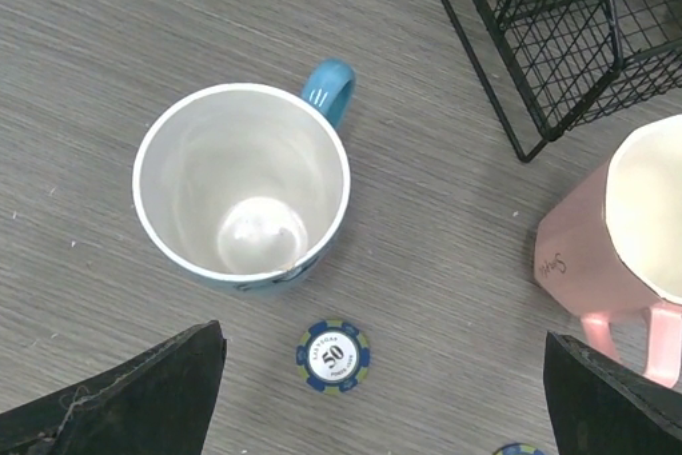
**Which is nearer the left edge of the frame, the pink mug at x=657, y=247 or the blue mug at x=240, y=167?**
the blue mug

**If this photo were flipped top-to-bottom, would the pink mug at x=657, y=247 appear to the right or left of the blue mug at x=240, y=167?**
right

